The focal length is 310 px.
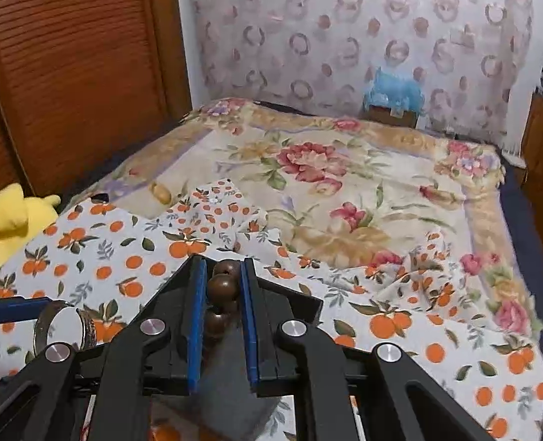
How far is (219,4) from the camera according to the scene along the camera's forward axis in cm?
171.9

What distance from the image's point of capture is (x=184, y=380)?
0.067 metres

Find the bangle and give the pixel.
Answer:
(64,328)

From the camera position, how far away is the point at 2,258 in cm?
48.6

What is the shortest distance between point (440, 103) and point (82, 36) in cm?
193.4

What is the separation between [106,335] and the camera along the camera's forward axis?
0.266 m

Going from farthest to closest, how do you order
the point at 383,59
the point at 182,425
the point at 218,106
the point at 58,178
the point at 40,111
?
1. the point at 383,59
2. the point at 218,106
3. the point at 58,178
4. the point at 40,111
5. the point at 182,425

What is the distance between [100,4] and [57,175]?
0.637 metres

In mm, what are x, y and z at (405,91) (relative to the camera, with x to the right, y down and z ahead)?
(856, -757, 1659)

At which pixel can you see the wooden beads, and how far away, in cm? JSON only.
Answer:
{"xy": [222, 288], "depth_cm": 11.4}

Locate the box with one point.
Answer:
(234, 400)

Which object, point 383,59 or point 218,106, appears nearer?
point 218,106

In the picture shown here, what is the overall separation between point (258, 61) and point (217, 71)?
1.159ft

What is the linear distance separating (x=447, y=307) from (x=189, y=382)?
0.520m

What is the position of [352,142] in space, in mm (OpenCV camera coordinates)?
(331, -301, 1181)

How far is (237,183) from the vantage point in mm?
961

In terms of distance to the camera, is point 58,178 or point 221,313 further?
point 58,178

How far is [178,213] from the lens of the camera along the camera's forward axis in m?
0.811

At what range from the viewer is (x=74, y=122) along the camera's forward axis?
841 mm

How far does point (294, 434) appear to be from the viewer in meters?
0.206
